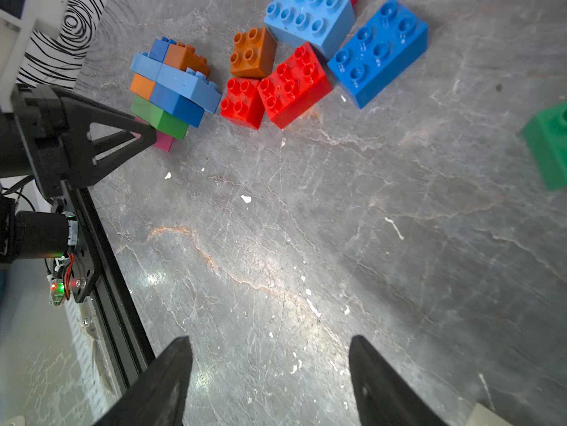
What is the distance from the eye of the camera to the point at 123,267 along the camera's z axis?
28.7cm

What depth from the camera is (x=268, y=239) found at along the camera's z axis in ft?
0.631

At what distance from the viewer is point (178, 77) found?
218mm

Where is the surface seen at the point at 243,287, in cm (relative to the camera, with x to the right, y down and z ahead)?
(-3.4, 5.8, 19.9)

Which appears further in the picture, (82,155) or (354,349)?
(82,155)

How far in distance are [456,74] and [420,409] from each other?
0.159m

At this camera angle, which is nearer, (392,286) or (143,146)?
(392,286)

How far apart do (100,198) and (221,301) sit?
0.268 meters

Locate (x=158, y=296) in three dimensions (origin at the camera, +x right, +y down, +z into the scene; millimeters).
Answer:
(-136, 84, 250)

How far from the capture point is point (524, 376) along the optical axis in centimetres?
11.9

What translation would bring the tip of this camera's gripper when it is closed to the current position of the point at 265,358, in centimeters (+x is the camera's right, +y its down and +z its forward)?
(-0.9, 5.4, 8.8)

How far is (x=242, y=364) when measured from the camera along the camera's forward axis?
192 mm

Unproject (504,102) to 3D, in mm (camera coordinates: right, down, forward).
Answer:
(116, -54, 132)

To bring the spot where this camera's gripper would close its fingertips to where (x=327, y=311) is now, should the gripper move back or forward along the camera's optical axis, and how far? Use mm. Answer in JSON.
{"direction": "forward", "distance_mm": 69}

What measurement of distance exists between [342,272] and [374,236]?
3.0 centimetres

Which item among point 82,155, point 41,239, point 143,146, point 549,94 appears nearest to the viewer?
point 549,94

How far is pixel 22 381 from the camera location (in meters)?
0.404

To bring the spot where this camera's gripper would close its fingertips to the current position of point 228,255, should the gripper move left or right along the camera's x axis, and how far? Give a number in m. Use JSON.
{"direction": "left", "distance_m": 0.044}

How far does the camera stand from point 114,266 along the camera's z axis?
30.4 cm

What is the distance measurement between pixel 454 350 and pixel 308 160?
0.137m

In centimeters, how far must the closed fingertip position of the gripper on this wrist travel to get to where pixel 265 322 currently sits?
9.6

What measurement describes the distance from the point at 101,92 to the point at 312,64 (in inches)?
15.29

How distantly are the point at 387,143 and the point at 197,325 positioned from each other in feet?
0.694

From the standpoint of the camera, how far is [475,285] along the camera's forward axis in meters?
0.130

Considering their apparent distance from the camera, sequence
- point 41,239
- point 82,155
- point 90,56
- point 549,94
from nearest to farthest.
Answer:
point 549,94
point 82,155
point 41,239
point 90,56

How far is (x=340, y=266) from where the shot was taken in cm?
16.4

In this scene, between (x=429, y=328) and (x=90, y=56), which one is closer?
(x=429, y=328)
